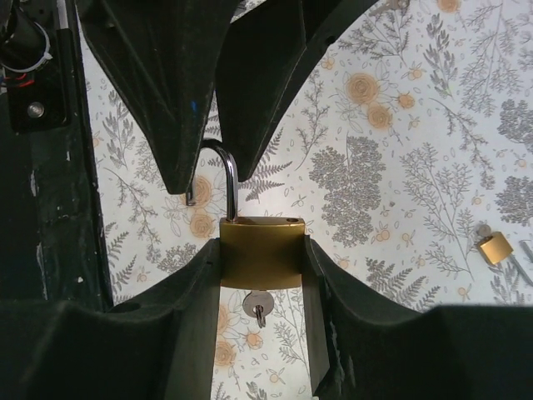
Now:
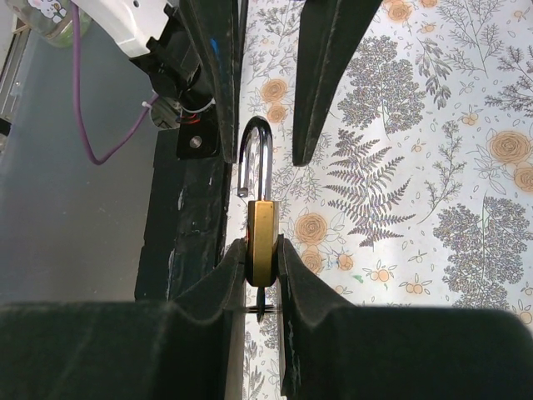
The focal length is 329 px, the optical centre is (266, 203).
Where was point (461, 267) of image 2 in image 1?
[335, 203]
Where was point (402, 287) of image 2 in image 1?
hidden
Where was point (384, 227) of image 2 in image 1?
[266, 178]
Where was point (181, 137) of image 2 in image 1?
[14, 106]
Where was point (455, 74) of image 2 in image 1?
hidden
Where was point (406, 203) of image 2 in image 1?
[283, 152]
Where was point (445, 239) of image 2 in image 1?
[320, 181]
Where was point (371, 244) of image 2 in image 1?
[256, 197]
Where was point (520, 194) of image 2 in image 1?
[373, 131]
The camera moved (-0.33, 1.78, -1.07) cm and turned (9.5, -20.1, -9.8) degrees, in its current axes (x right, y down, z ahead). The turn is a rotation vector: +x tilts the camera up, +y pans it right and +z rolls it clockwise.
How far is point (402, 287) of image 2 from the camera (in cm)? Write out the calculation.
Match in image 1: hidden, so can't triangulate
Depth ≈ 35.0 cm
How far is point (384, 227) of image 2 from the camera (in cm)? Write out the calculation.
Match in image 1: (266, 178)
Lens distortion: small
With the camera's turn undone = (266, 178) rotated by (-9.5, 20.1, 9.8) degrees = (386, 244)
Shift in y = 244 - 227 = 17 px
Pixels from centre = 244 - 203 = 41 px
Depth = (focal length × move down - pixels from centre × move ahead) / shift = (329 × 1.78 - 41 × (-1.07)) / 17 = (585.62 - (-43.87)) / 17 = 629.49 / 17 = 37.0 cm
